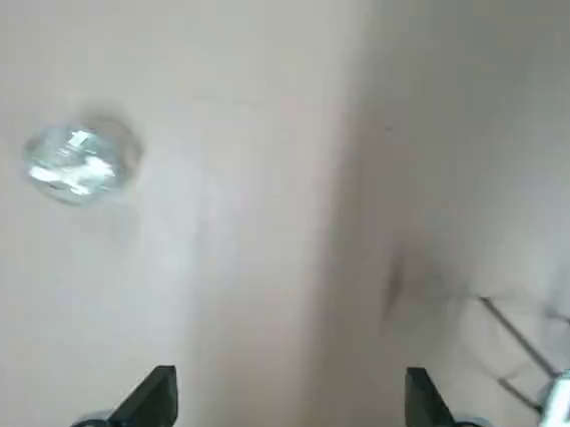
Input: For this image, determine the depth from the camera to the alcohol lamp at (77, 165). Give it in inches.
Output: approximately 15.9 inches
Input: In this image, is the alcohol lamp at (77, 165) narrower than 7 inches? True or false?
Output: true
